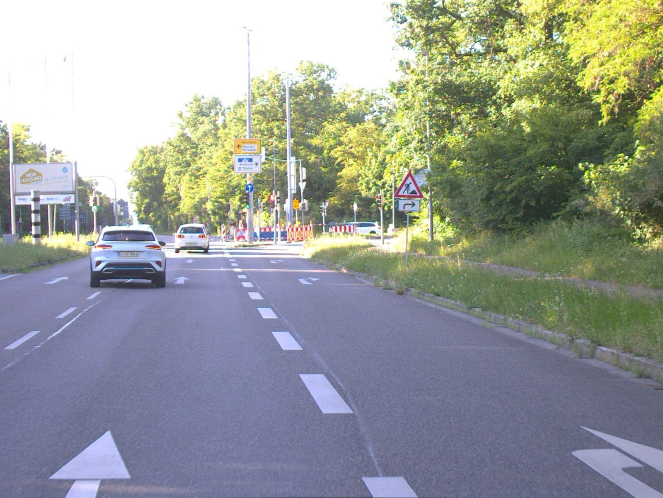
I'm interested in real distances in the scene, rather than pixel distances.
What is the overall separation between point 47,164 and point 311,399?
62.9m

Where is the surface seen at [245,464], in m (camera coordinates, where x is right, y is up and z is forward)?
(-0.55, -1.38, 9.19)

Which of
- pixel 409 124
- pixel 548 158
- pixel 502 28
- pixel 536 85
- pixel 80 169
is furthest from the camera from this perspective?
pixel 80 169

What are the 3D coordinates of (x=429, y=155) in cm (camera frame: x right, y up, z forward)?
(427, 406, 6178)

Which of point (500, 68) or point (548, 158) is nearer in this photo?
point (548, 158)

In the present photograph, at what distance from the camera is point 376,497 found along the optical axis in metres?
8.02

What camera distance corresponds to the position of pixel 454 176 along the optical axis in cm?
5693

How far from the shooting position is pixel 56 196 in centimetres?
7360

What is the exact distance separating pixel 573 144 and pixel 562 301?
2996 cm

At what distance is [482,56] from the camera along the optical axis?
63301 millimetres

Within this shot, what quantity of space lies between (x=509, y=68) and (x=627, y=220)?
24.6 metres

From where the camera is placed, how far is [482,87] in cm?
5931

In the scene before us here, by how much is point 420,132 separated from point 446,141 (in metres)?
1.23

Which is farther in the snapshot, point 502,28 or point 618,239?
point 502,28

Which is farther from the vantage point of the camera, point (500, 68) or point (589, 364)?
point (500, 68)

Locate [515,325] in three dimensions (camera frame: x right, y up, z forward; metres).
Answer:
(2.81, -1.15, 21.65)

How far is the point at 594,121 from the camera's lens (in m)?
52.5

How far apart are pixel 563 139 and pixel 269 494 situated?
1697 inches

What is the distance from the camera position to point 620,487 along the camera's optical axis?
8.41m

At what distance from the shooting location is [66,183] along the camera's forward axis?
242 ft

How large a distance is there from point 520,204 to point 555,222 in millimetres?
1372

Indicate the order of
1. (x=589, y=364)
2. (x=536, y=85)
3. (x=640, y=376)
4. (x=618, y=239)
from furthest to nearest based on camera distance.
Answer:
(x=536, y=85) → (x=618, y=239) → (x=589, y=364) → (x=640, y=376)

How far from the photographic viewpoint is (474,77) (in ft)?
196
